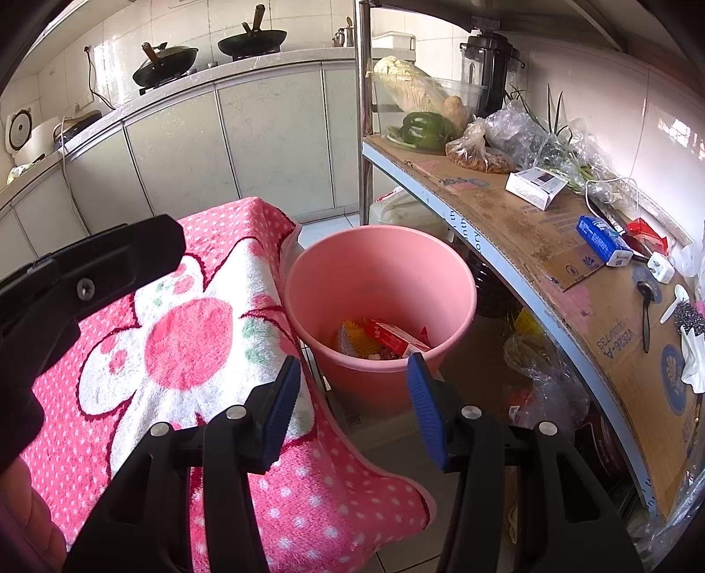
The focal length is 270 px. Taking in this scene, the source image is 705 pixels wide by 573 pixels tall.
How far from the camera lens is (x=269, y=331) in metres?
0.217

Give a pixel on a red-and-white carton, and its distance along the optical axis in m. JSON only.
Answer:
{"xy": [397, 337], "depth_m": 0.401}

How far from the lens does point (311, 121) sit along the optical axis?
2.907 feet

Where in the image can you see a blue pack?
[602, 240]

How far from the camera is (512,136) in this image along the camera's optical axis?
0.368 meters

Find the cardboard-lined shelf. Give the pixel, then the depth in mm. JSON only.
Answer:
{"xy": [542, 247], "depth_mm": 238}

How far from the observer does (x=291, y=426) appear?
159mm

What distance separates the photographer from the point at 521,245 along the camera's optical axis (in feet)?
0.800

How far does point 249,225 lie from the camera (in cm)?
32.1

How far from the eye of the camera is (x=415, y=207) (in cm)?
59.7

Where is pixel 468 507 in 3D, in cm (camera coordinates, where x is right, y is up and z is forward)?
(2.5, -4.7, 4.1)

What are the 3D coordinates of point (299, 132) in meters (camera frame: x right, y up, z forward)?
(-0.208, 0.608, 0.903)

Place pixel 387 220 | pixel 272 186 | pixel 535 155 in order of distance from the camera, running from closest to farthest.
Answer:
pixel 535 155 < pixel 387 220 < pixel 272 186

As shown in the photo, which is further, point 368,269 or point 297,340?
point 368,269

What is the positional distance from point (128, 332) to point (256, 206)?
247 mm

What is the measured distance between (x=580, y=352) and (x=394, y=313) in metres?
0.325

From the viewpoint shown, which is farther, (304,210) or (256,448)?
(304,210)

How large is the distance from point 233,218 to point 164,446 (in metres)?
0.351

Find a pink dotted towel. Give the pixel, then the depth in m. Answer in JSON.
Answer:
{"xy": [185, 335], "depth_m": 0.223}

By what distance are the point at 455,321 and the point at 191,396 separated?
0.307m

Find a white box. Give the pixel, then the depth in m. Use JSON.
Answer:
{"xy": [536, 187], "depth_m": 0.279}

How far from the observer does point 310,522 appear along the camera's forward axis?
0.111m
